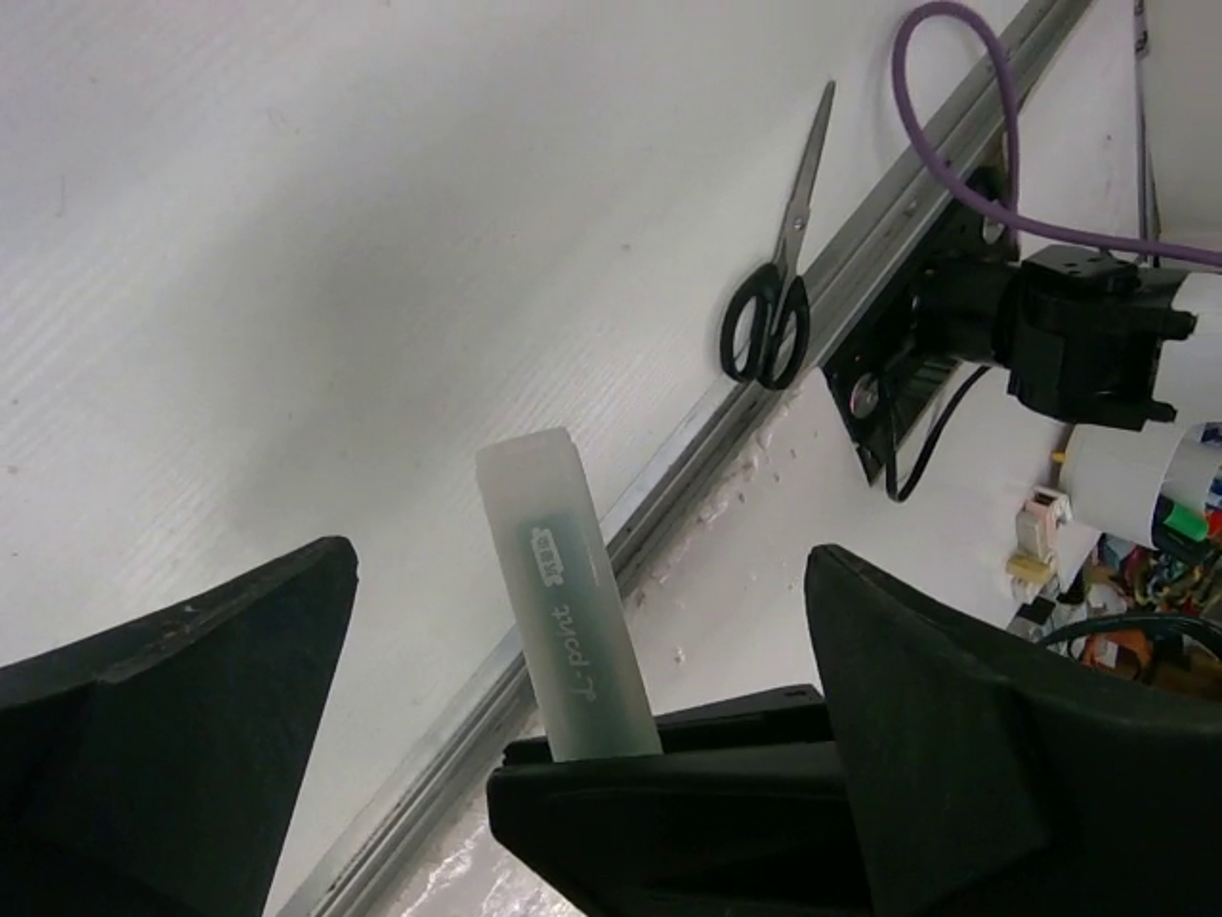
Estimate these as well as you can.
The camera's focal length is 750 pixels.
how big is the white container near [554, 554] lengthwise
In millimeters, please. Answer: I'd say 69 mm.
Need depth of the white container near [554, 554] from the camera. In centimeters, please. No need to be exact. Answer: About 16 cm.
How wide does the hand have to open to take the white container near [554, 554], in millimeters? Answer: About 22 mm.
